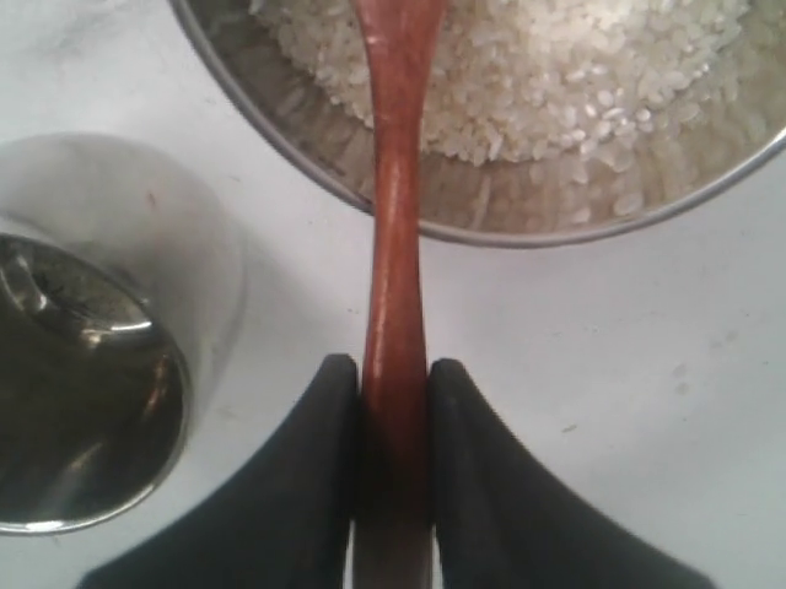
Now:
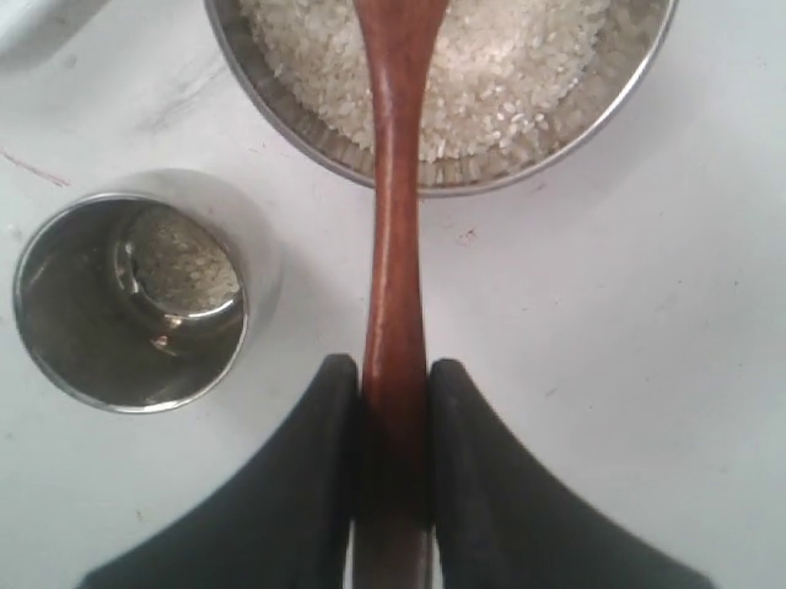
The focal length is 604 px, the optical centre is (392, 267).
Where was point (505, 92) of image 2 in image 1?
[605, 76]
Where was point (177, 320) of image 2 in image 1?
[97, 337]
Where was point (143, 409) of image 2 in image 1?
[37, 529]
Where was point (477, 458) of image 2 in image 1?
on the gripper
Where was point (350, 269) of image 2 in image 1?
[338, 270]
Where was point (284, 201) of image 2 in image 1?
[252, 177]
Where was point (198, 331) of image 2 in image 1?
[127, 352]
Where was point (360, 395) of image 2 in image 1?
on the gripper
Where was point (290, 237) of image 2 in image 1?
[259, 225]
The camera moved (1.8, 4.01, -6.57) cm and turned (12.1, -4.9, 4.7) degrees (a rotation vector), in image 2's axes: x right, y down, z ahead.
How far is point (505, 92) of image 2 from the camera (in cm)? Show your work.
Same point in image 1: (605, 76)
Lens distortion: small
With the camera's turn undone = (605, 76) rotated by (-12.1, 4.9, -4.7) degrees = (642, 187)
Shift in x = 642 - 505 = 137 px
Pixels from centre = 642 - 392 = 250 px
Depth = (focal length · move right - pixels from centre · move ahead) / shift = (604 · 1.8 - 250 · (-6.57)) / 137 = (1087.2 - (-1642.5)) / 137 = 2729.7 / 137 = 19.9 cm
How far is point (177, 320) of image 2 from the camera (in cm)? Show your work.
Same point in image 1: (97, 337)
Lens distortion: small
With the camera's turn undone = (97, 337) rotated by (-12.1, 4.9, -4.7) degrees = (157, 489)
Shift in y = 489 - 320 = 169 px
Pixels from centre = 489 - 267 = 222 px
Depth = (focal length · move down - pixels from centre · move ahead) / shift = (604 · 4.01 - 222 · (-6.57)) / 169 = (2422.04 - (-1458.54)) / 169 = 3880.58 / 169 = 23.0 cm
